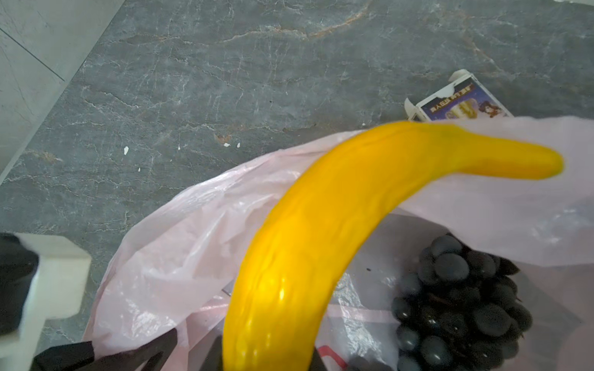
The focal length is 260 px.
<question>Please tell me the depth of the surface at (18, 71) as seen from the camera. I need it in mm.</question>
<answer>Maybe 341 mm.</answer>
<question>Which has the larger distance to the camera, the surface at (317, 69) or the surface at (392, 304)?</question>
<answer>I think the surface at (317, 69).</answer>
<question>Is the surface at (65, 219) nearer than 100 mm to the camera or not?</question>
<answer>no</answer>
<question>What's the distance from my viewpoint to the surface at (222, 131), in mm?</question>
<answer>I'd say 292 mm.</answer>
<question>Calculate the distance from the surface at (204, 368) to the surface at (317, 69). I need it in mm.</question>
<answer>Around 299 mm, point to point.</answer>
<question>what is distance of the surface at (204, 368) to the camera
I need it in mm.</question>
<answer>The surface at (204, 368) sits about 69 mm away.</answer>
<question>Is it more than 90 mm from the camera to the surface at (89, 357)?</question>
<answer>yes</answer>
